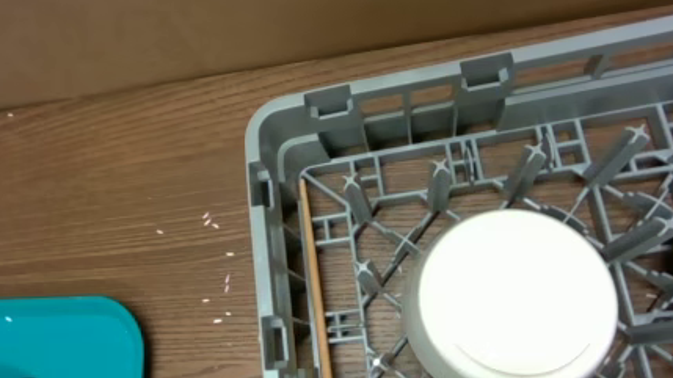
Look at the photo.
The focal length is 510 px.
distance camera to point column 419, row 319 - 0.278m
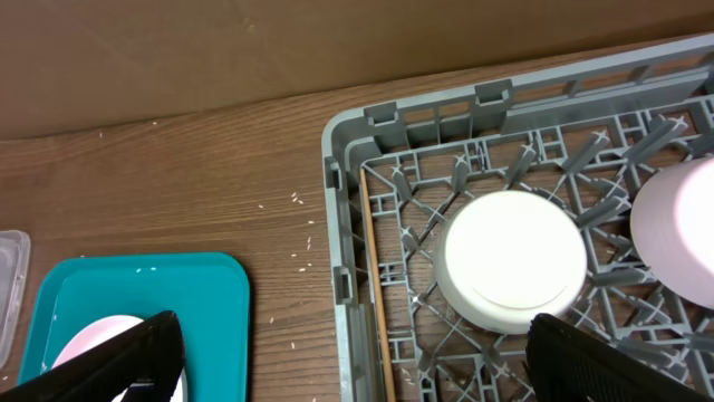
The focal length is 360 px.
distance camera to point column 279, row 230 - 0.421m
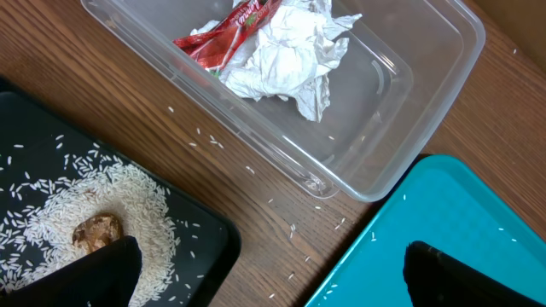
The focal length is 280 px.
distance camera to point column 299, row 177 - 0.289m
